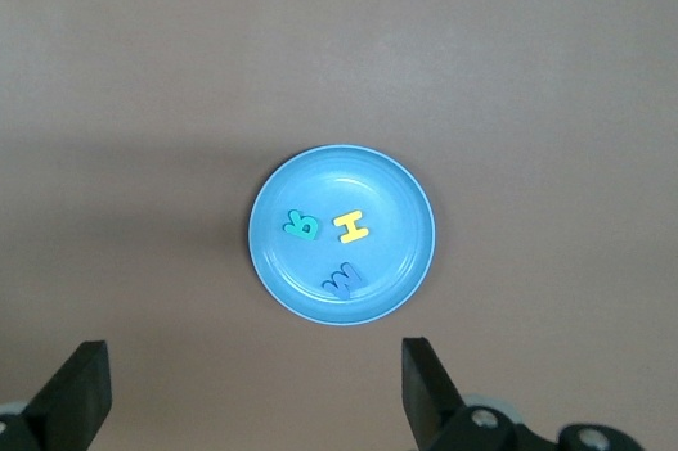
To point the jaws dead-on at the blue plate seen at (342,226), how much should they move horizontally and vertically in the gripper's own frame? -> 73 millimeters right, 52 millimeters down
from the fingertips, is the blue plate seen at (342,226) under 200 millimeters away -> Nope
